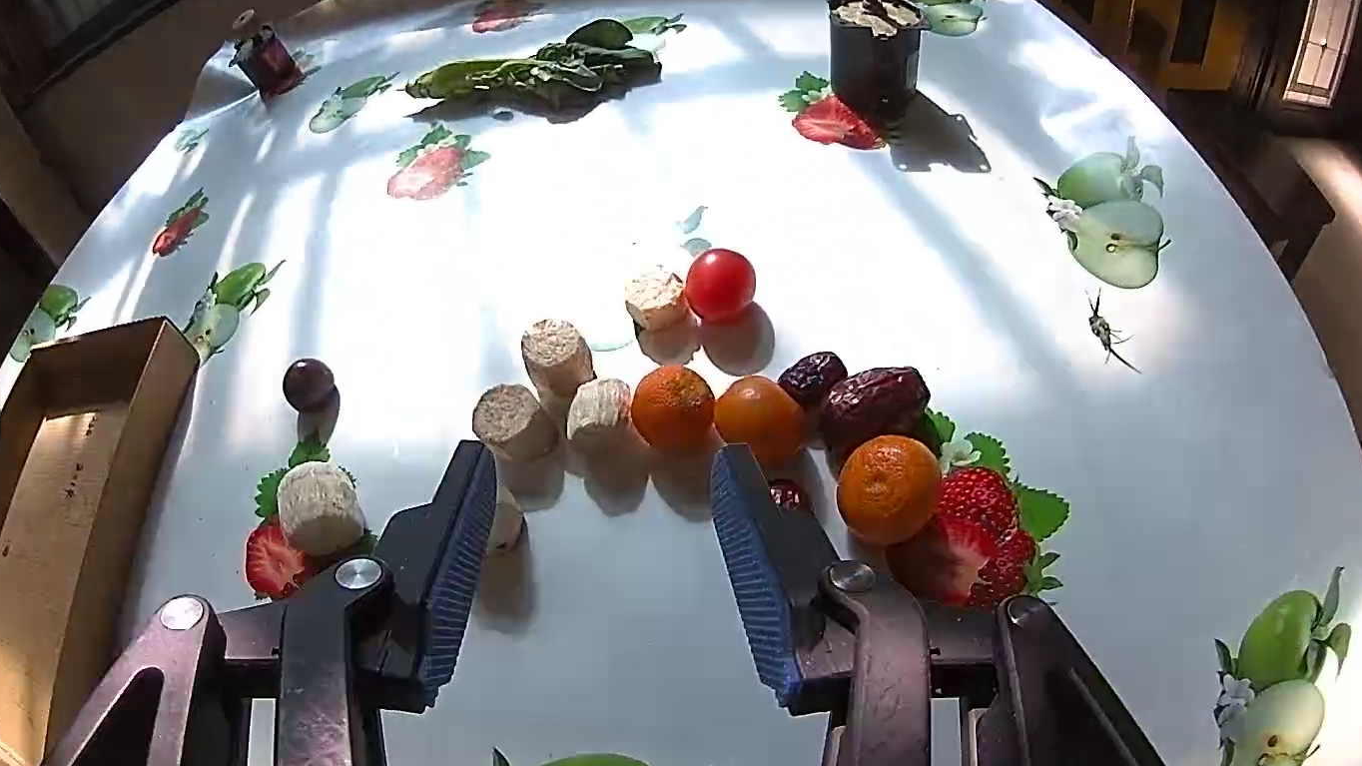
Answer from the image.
grip width for the red cherry tomato at x=721, y=281	29 mm.
range to the red cherry tomato at x=721, y=281	243 mm.
camera depth of the small orange at x=888, y=488	166 mm.
